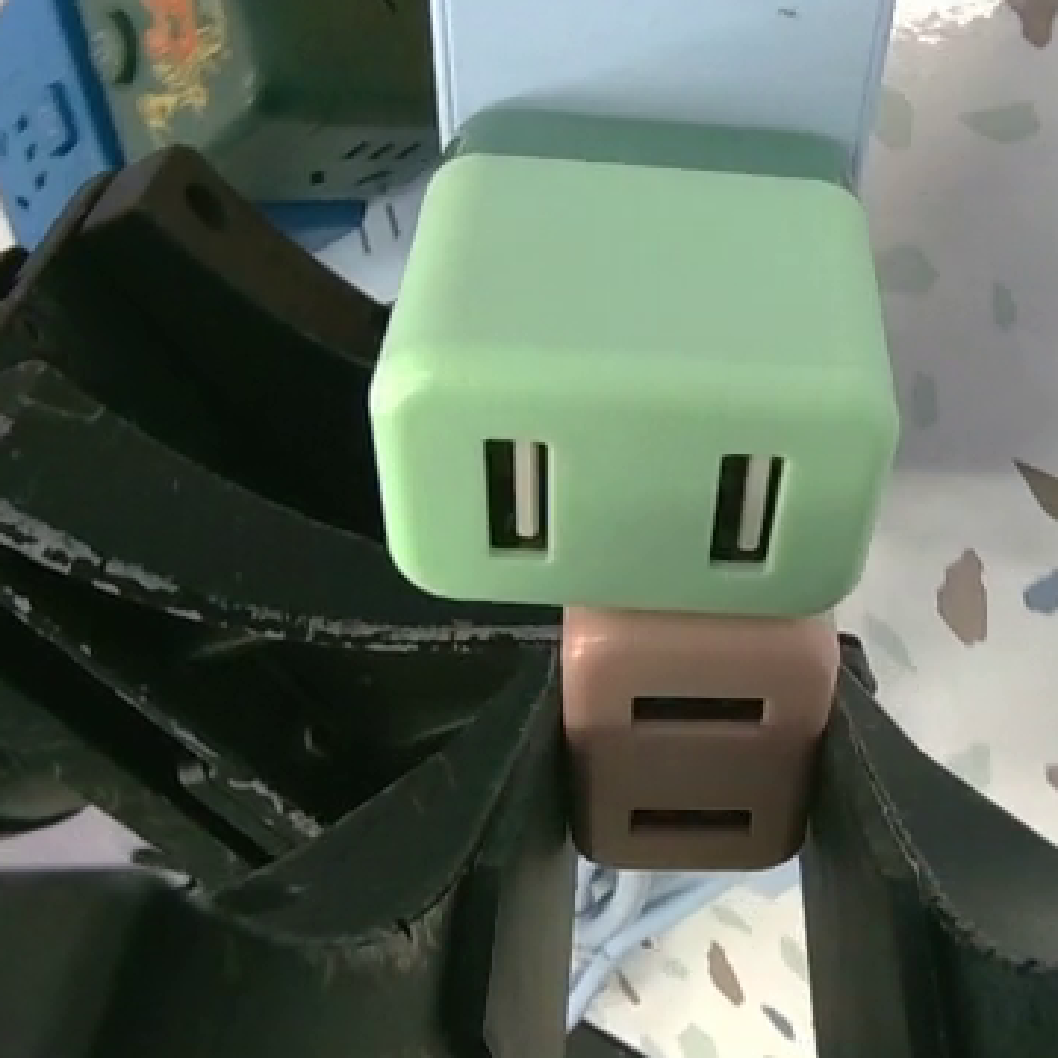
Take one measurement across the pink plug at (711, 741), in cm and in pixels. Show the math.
Actual span ~ 2.4 cm
Edges: (567, 737), (817, 744)
Span in the image = sqrt((817 - 567)**2 + (744 - 737)**2) = 250 px
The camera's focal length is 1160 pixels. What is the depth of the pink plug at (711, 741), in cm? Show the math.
Distance = focal length * actual span / span in the image = 1160 * 2.4 / 250 = 11.1 cm
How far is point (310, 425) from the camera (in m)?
0.18
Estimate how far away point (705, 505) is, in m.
0.09
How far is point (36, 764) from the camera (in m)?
0.15
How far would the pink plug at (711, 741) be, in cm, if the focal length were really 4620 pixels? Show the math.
Distance = focal length * actual span / span in the image = 4620 * 2.4 / 250 = 44.4 cm
